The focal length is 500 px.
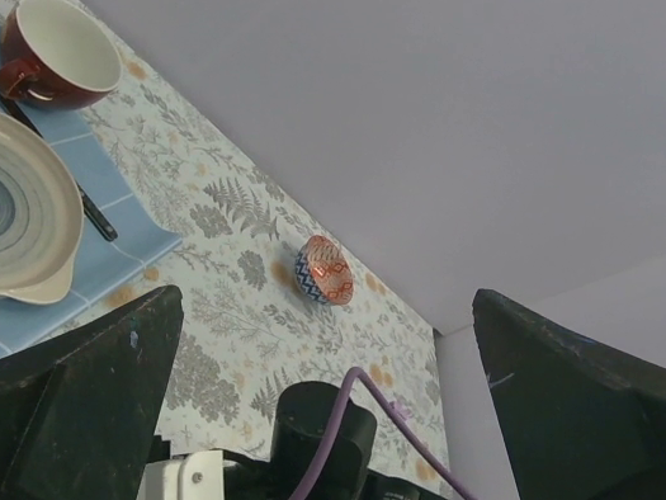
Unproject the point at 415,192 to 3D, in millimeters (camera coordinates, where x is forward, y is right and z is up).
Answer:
(890, 147, 103)

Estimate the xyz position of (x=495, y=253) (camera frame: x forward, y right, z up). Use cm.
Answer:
(99.8, 32.6, -0.6)

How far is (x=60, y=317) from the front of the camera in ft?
1.418

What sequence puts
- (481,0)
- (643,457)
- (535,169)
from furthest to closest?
1. (535,169)
2. (481,0)
3. (643,457)

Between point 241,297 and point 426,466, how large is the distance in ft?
1.570

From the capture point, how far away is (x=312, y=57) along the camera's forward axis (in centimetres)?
71.8

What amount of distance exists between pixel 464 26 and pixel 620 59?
23.9 centimetres

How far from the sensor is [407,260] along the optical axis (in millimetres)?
1017

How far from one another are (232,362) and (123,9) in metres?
0.498

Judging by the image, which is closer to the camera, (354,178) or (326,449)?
(326,449)

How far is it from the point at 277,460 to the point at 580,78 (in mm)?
690

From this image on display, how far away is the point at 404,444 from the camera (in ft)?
2.786

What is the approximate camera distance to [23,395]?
0.075 m

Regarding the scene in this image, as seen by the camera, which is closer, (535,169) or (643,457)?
(643,457)

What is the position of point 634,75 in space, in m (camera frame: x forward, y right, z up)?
(0.728, 0.449, 0.259)

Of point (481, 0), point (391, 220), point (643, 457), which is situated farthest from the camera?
point (391, 220)

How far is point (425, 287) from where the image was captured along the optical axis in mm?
1078

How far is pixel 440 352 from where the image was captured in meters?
1.178

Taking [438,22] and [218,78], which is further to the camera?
[218,78]

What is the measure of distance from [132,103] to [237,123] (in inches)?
7.27

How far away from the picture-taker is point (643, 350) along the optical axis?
89.3 centimetres

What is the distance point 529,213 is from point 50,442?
942 millimetres

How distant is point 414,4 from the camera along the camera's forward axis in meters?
0.661
